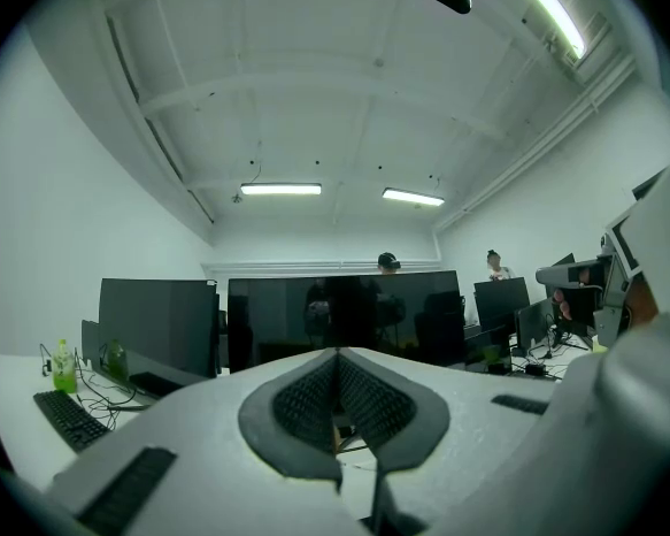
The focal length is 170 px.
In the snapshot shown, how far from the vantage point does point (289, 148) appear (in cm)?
229.6

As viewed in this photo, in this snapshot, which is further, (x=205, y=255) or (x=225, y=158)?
(x=205, y=255)

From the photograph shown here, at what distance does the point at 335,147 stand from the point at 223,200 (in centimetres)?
254.6

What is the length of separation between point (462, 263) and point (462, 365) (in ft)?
12.84

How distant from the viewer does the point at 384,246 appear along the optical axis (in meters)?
3.86

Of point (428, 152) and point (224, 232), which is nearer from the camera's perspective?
point (428, 152)

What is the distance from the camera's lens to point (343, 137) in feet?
7.18

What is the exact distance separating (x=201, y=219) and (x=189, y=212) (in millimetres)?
489

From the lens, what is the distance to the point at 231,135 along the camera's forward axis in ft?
6.26

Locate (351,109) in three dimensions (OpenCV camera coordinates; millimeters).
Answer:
(213, -2067, 1787)

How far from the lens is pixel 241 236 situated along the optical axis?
358.5 centimetres

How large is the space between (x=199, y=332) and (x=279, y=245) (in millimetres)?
3447

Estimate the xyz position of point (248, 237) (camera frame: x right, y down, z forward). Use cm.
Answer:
(-191.6, -67.5, 359.4)

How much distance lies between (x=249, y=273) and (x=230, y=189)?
5.756ft

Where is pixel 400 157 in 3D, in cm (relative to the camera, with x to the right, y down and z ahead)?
(110.3, -186.2, 251.4)

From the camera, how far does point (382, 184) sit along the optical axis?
9.386 feet

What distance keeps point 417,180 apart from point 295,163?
2301 millimetres

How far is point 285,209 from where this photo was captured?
11.741 ft

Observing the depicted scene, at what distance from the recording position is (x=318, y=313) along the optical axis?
1.260 feet

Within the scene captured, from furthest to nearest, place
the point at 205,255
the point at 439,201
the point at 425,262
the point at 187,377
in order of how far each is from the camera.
the point at 425,262, the point at 205,255, the point at 439,201, the point at 187,377

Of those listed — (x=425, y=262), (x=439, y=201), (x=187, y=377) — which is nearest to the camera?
(x=187, y=377)

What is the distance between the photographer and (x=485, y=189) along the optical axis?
2340 millimetres
